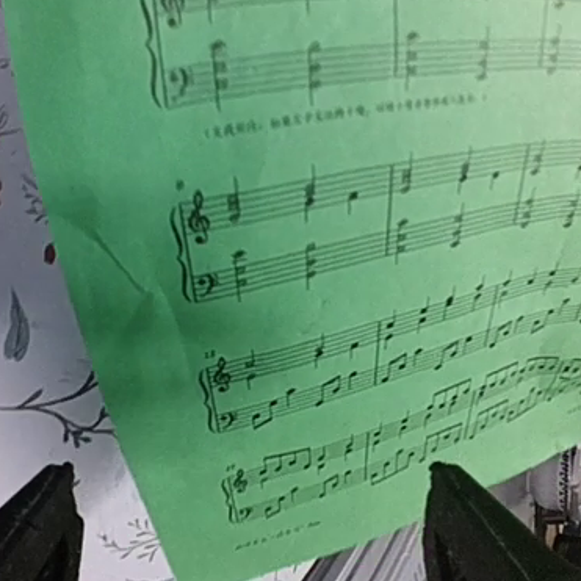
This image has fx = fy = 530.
Relative to my fingers, the green page is on my right.
In the camera picture, the jaws need to travel toward the green page by going up.
Only counting the approach direction, the green page is forward of the fingertip plane by 4.3 cm.
